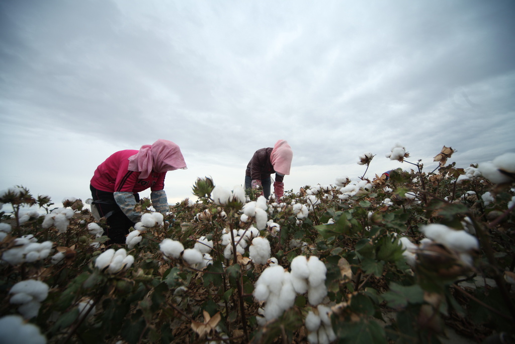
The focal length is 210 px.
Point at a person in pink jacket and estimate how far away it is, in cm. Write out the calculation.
Position in the image: (133, 181)
Endpoints: (104, 234), (171, 141)
Span in the image = √((171 - 104)² + (234 - 141)²) = 115 px
True span ≈ 95.8 cm
Distance = focal length × true span / span in the image = 210 × 95.8 / 115 = 174.9 cm
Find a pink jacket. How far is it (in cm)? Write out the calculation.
Position in the image: (124, 177)
Endpoints: (94, 171), (164, 181)
Span in the image = √((164 - 94)² + (181 - 171)²) = 71 px
True span ≈ 58.8 cm
Distance = focal length × true span / span in the image = 210 × 58.8 / 71 = 173.9 cm
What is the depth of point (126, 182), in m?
1.70
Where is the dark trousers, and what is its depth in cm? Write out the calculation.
Position in the image: (112, 215)
Endpoints: (90, 185), (124, 243)
Span in the image = √((124 - 90)² + (243 - 185)²) = 67 px
True span ≈ 55.6 cm
Distance = focal length × true span / span in the image = 210 × 55.6 / 67 = 174.3 cm
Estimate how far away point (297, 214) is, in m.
1.10
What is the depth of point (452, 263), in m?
0.51
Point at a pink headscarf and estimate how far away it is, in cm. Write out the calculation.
Position in the image: (157, 158)
Endpoints: (129, 164), (181, 153)
Span in the image = √((181 - 129)² + (164 - 153)²) = 53 px
True span ≈ 46.9 cm
Distance = focal length × true span / span in the image = 210 × 46.9 / 53 = 185.8 cm
